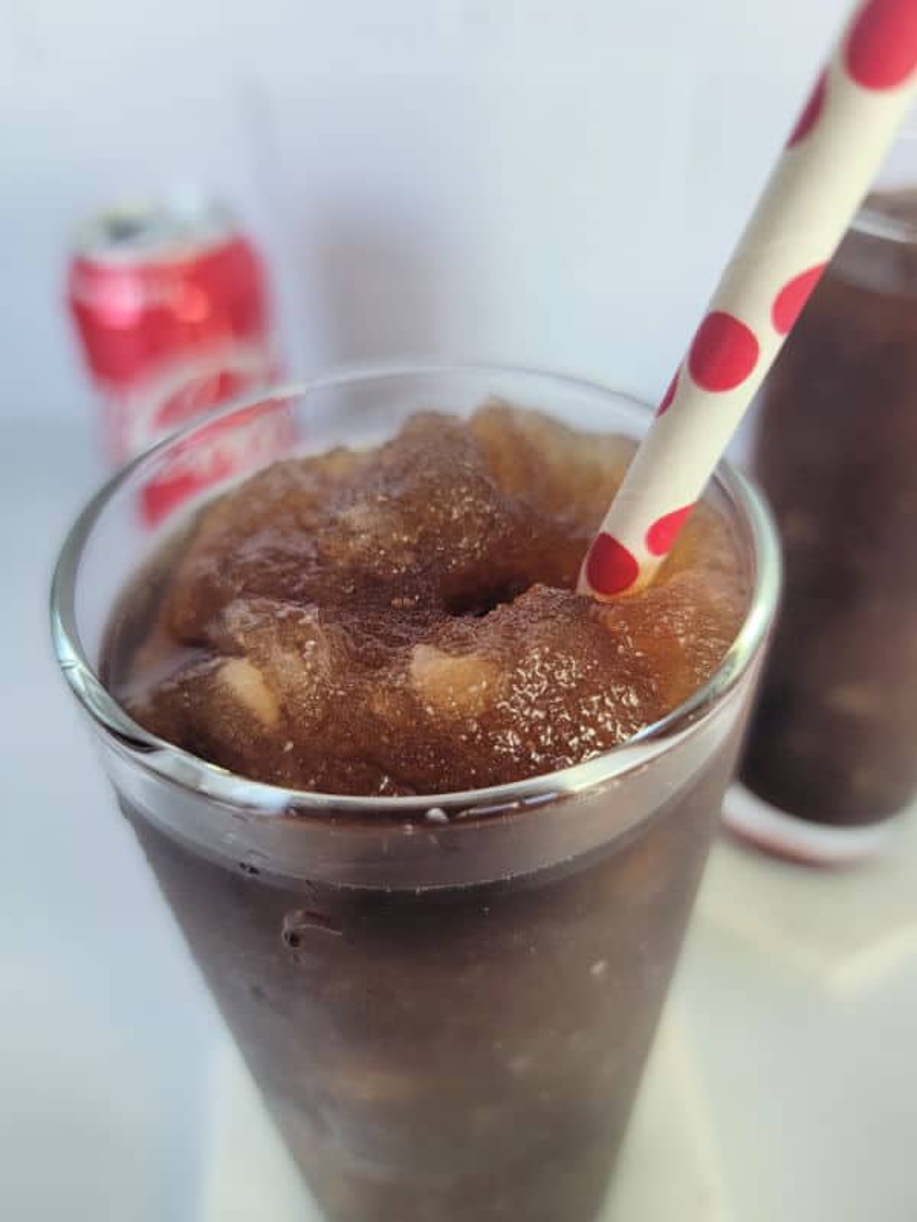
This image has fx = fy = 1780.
Input: In this image, is the coca-cola can at pixel (174, 336) narrower than 10cm?
a) Yes
b) No
Output: a
Input: How far off is the coca-cola can at pixel (174, 336) from whoever took this picture?
a) 60.2cm
b) 30.5cm
Output: a
